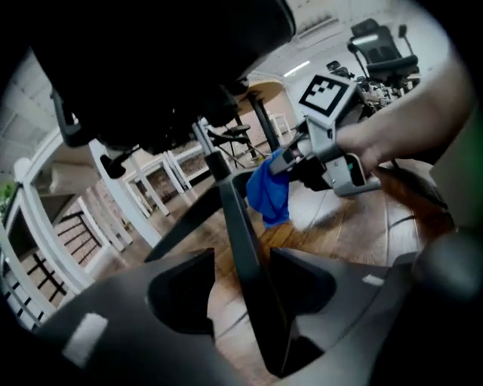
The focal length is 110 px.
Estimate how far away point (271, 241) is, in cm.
25.9
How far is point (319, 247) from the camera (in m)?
0.18
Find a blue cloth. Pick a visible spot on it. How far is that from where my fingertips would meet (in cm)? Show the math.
Where the fingertips would meet: pixel (249, 243), depth ≈ 11.0 cm
Blue cloth: pixel (267, 191), depth ≈ 24.1 cm
Ahead = object depth − fingertip depth = 24.1 − 11.0 = 13.1 cm
Right of the fingertips ≈ 4.8 cm
Down from the fingertips ≈ -5.5 cm
Distance = √(ahead² + right² + down²) = √(13.1² + 4.8² + (-5.5)²) = 15.0 cm
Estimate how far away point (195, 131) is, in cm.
25.5
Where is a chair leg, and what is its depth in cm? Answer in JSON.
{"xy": [208, 203], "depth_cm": 29.0}
